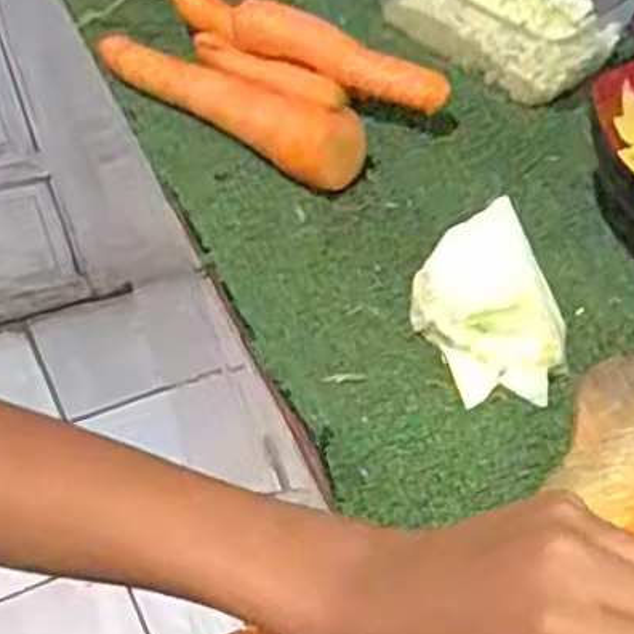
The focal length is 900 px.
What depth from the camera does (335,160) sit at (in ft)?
1.69

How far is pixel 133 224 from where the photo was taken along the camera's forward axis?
177.3 centimetres

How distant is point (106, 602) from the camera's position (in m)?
1.46

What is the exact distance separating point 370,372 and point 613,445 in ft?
0.40

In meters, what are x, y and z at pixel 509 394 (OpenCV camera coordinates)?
(0.090, 0.036, 0.411)

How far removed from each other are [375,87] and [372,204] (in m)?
0.07

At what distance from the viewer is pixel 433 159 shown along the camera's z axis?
54.6cm

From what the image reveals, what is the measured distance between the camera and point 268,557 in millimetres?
324

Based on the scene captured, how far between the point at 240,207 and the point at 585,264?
0.19 metres

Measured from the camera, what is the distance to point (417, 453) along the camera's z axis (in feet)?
1.28

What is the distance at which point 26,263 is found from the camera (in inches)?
70.29

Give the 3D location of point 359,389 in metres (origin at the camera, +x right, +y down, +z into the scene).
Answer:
(0.020, 0.035, 0.422)

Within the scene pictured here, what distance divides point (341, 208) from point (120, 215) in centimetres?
130.0

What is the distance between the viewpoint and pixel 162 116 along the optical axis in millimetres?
571

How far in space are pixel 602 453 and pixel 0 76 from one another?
4.576 feet

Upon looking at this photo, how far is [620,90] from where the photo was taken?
1.634 feet

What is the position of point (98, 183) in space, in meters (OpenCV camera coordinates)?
(-0.377, -0.220, 1.695)
